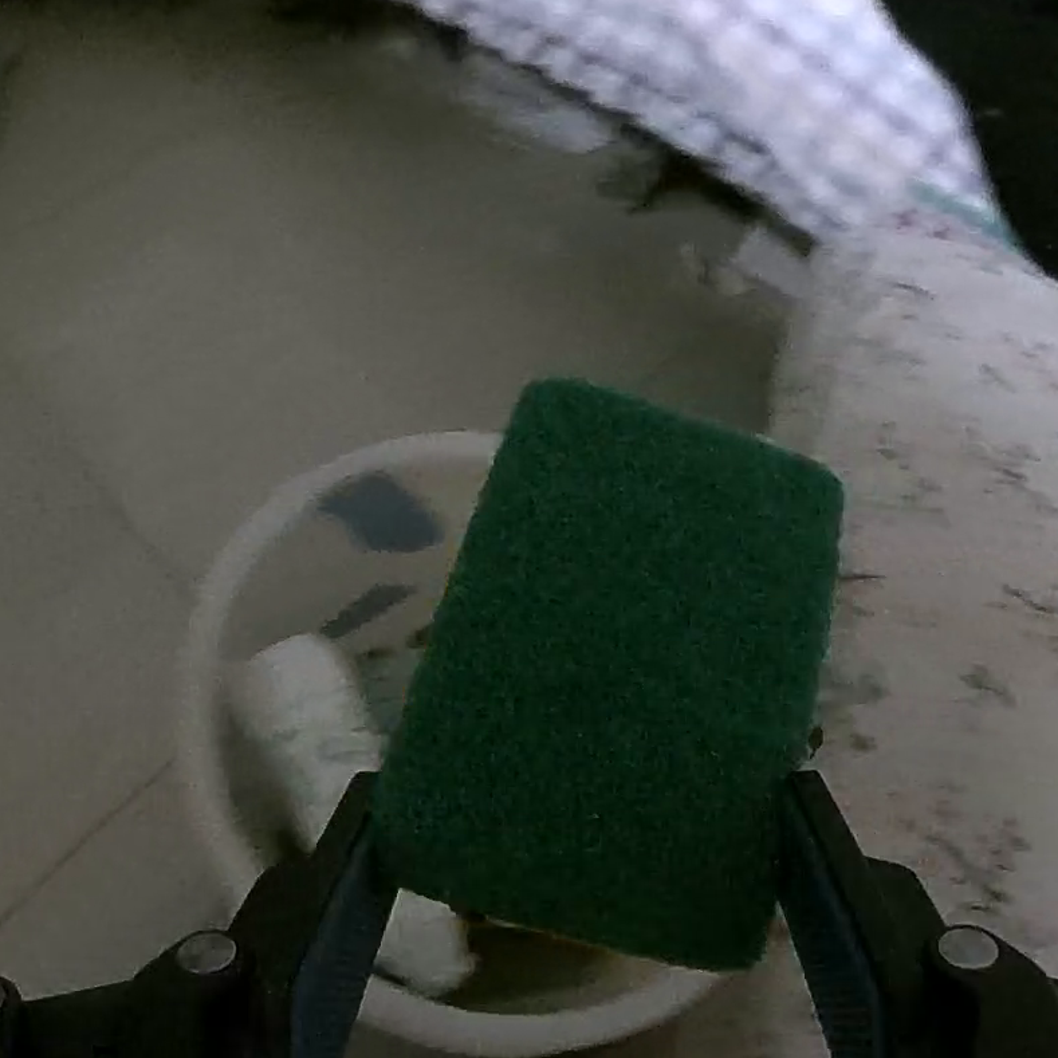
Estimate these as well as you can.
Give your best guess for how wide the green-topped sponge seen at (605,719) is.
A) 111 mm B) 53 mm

B

